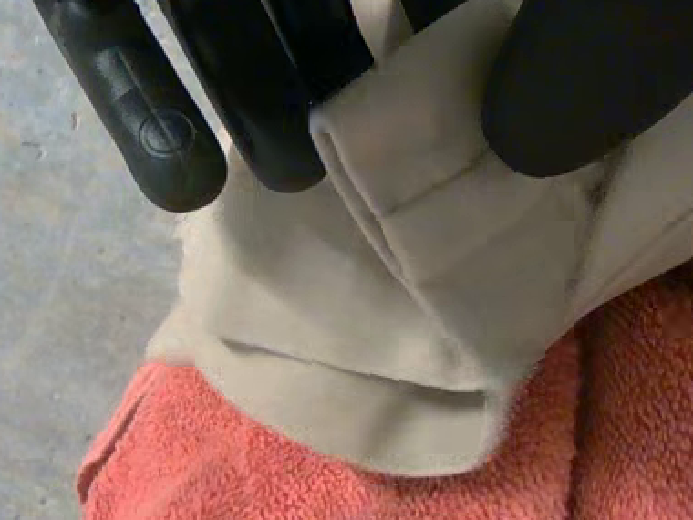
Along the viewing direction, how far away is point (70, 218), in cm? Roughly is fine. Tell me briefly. From the lens, point (70, 218) is about 50 centimetres away.
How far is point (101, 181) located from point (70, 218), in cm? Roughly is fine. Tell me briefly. Measured in 3D, the distance from point (101, 181) to point (70, 218) is 3 centimetres.
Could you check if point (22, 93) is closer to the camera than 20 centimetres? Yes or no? No
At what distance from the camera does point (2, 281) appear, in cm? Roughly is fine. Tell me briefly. The depth of point (2, 281) is 49 centimetres.
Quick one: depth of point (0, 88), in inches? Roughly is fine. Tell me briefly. The depth of point (0, 88) is 19 inches.
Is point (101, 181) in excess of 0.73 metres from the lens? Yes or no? No
